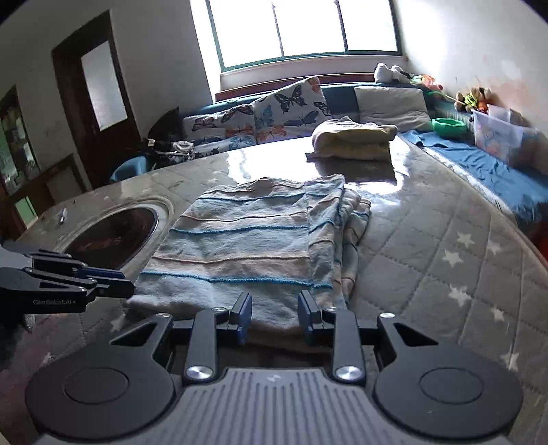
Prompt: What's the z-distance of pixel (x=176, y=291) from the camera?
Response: approximately 20.5 centimetres

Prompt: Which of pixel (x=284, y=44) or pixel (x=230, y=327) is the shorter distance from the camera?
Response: pixel (x=230, y=327)

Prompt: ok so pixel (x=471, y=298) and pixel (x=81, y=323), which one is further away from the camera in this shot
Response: pixel (x=81, y=323)

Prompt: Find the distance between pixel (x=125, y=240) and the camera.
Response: approximately 35.7 centimetres

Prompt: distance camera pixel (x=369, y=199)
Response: approximately 31.4 centimetres

